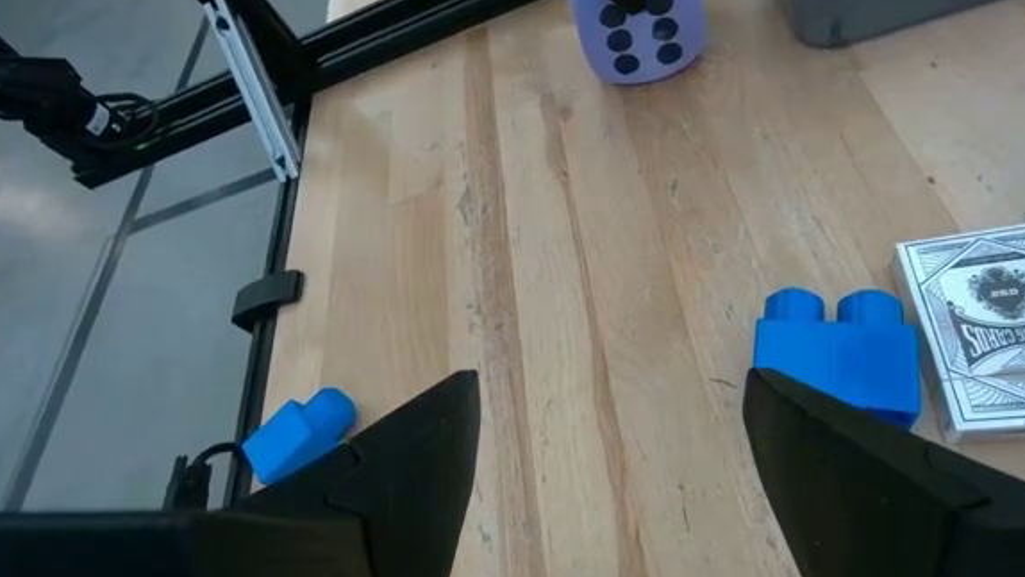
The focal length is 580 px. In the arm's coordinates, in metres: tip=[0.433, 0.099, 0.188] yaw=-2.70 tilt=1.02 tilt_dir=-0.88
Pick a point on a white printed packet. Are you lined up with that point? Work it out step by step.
White printed packet: at (1008, 327)
Going straight down, the gripper lands at: (737, 561)
Gap right in the picture ≈ 0.126 m
Gap up in the picture ≈ 0.077 m
Picture right, in the arm's axes = (cos(yaw), sin(yaw)) = (cos(-2.70), sin(-2.70)) = (-0.904, -0.427)
Picture up, in the arm's axes = (-sin(yaw), cos(yaw)) = (0.427, -0.904)
Move = gap right · picture right + gap up · picture up = 0.126 · (-0.904, -0.427) + 0.077 · (0.427, -0.904) = (-0.081, -0.123) m
Target = tip + move = (0.433, 0.099) + (-0.081, -0.123) = (0.352, -0.024) m
Length of the move = √((-0.081)² + (-0.123)²) = 0.147 m
Lined up (within 0.02 m)? 0.147 ≥ 0.02, so no
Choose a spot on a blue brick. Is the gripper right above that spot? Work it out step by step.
Blue brick: at (841, 347)
Going straight down, the gripper lands at: (737, 561)
Gap right in the picture ≈ 0.061 m
Gap up in the picture ≈ 0.074 m
Picture right, in the arm's axes = (cos(yaw), sin(yaw)) = (cos(-2.70), sin(-2.70)) = (-0.904, -0.427)
Picture up, in the arm's axes = (-sin(yaw), cos(yaw)) = (0.427, -0.904)
Move = gap right · picture right + gap up · picture up = 0.061 · (-0.904, -0.427) + 0.074 · (0.427, -0.904) = (-0.024, -0.093) m
Target = tip + move = (0.433, 0.099) + (-0.024, -0.093) = (0.409, 0.006) m
Length of the move = √((-0.024)² + (-0.093)²) = 0.096 m
Lined up (within 0.02 m)? 0.096 ≥ 0.02, so no
